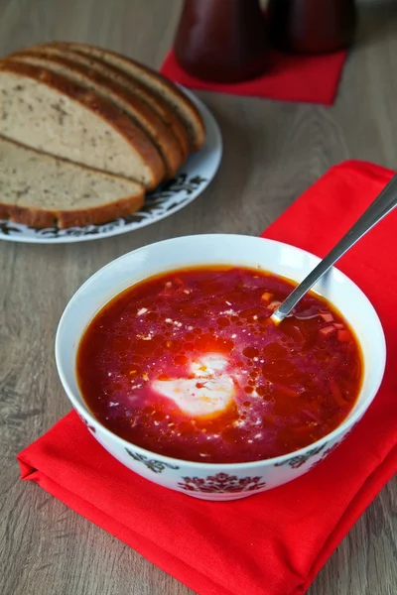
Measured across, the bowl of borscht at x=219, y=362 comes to 16.3 centimetres.
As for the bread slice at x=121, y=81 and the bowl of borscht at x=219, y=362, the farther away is the bread slice.
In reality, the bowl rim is 14.9 centimetres wide.
